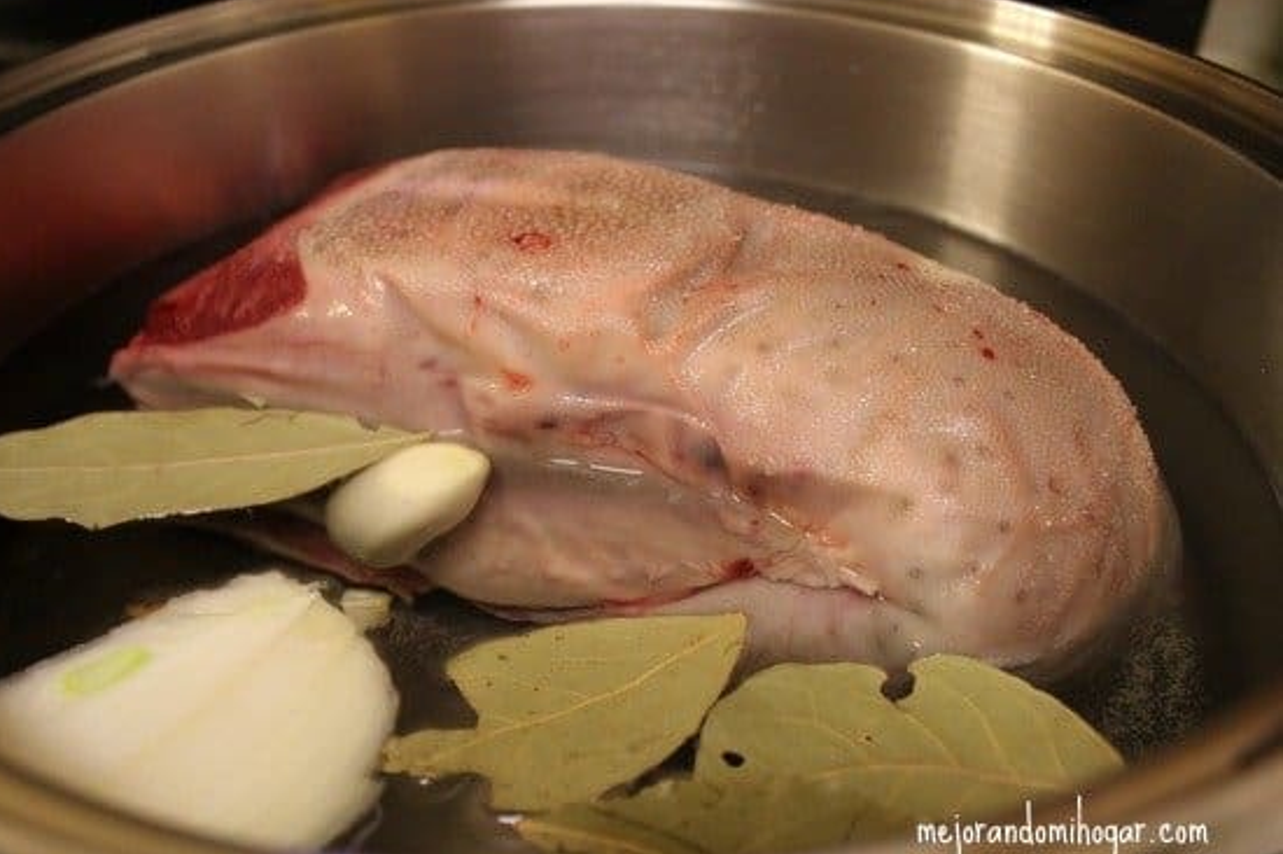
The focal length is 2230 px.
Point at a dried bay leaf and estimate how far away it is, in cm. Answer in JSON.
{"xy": [836, 768], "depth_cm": 35.9}
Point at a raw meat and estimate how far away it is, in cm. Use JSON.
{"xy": [691, 402], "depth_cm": 40.8}
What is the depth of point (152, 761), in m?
0.367
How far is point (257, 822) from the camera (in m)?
0.364
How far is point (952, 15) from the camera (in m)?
0.515
